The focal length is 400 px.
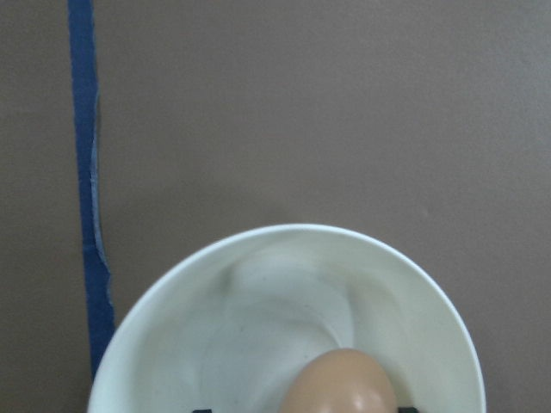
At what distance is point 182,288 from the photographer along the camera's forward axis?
148 mm

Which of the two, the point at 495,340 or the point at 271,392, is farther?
the point at 495,340

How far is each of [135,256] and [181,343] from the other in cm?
3.9

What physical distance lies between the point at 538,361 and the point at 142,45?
0.23 metres

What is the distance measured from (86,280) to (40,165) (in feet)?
0.16

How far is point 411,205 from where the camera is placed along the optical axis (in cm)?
18.1

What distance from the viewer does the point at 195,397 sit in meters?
0.15

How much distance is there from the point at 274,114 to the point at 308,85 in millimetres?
21

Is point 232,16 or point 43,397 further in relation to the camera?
point 232,16

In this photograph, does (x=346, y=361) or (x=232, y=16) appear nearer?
(x=346, y=361)

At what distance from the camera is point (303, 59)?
178 millimetres

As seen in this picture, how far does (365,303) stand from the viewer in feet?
0.53

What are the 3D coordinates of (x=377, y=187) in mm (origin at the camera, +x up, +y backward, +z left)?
(10, -179, -45)

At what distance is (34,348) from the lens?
152mm

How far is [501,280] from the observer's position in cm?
18.5

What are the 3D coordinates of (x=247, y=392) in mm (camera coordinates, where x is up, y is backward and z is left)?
(-72, -157, 11)

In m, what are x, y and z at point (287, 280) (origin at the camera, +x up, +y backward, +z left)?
(-0.029, -0.161, -0.005)

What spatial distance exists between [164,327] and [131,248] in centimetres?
3.5

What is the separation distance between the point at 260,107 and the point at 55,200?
9.1cm

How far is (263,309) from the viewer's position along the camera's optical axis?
0.16 meters

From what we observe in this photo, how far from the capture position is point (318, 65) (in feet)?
0.59
